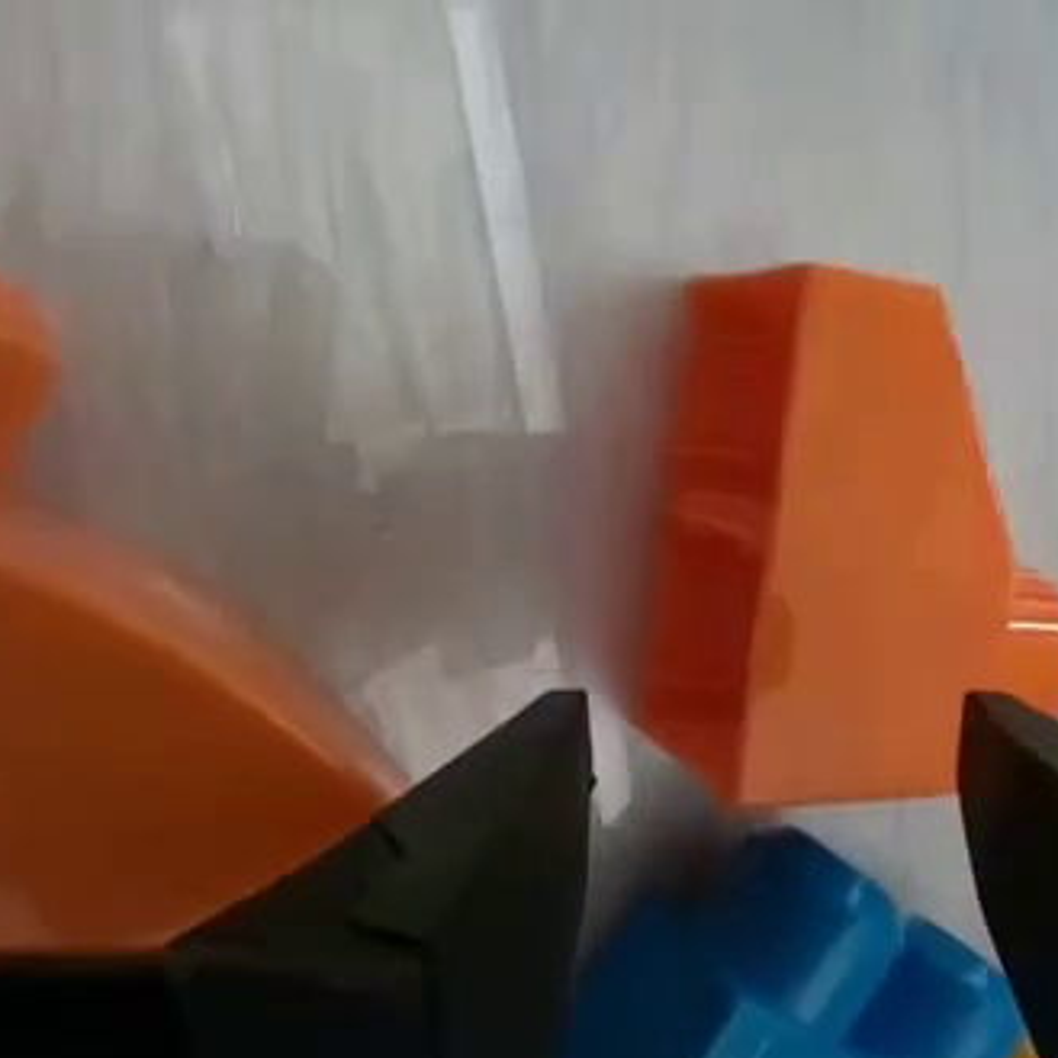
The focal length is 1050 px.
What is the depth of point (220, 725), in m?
0.099
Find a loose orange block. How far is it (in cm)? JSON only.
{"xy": [815, 532], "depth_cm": 13.2}
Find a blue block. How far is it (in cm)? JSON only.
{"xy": [728, 998], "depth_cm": 13.8}
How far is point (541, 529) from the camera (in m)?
0.145
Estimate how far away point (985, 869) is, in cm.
9.8
